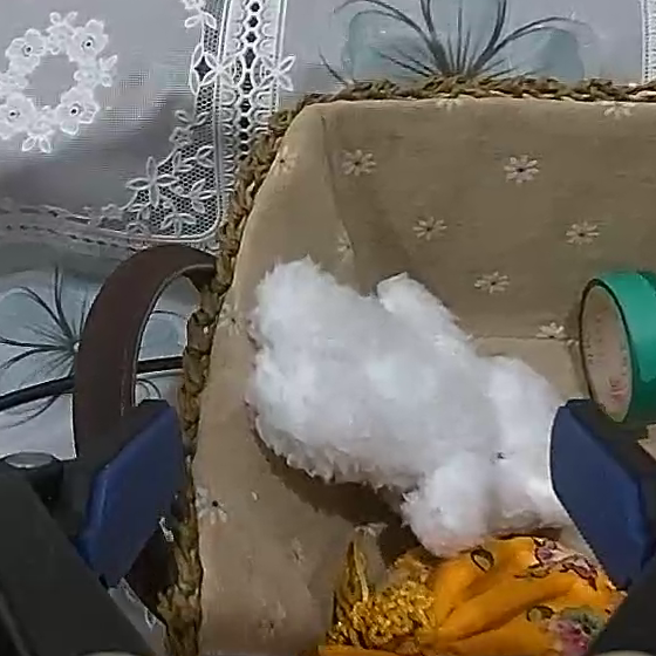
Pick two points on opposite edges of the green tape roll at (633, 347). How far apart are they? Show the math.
Real span ≈ 4.6 cm
Edges: (619, 271), (646, 425)
Span in pixels = √((646 - 619)² + (425 - 271)²) = 156 px
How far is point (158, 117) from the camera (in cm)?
24.3
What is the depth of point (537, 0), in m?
0.245
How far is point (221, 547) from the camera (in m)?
0.169
